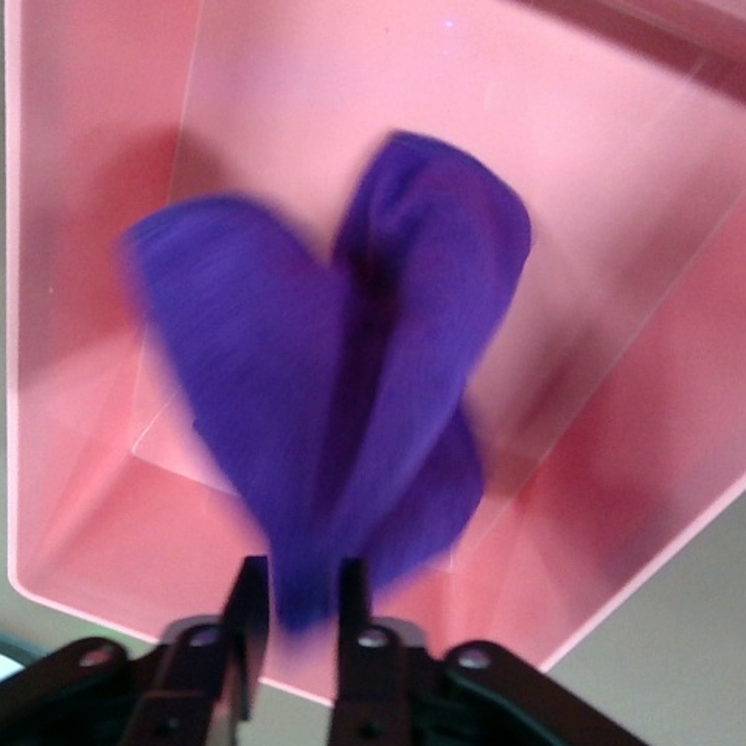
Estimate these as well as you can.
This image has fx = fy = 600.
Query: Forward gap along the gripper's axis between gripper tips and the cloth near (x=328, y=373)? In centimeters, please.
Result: The cloth near (x=328, y=373): 2.0 cm.
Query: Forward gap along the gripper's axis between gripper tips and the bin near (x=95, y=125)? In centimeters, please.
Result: The bin near (x=95, y=125): 5.0 cm.
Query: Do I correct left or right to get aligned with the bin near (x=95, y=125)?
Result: It's left for the bin near (x=95, y=125).
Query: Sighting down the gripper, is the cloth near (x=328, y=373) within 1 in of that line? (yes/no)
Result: No.
